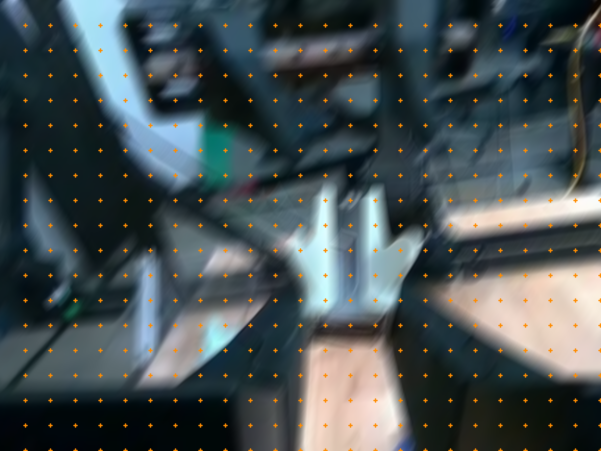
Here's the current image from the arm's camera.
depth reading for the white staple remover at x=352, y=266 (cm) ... 10.6
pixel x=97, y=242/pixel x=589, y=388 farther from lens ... pixel x=97, y=242
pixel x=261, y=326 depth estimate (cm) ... 7.8
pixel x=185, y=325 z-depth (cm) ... 60.2
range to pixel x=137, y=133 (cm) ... 54.4
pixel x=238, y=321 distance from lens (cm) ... 57.7
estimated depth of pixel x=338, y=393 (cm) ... 42.9
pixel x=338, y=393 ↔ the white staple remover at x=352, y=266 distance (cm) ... 36.5
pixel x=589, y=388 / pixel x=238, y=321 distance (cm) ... 56.5
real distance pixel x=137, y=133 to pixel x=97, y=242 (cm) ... 255.8
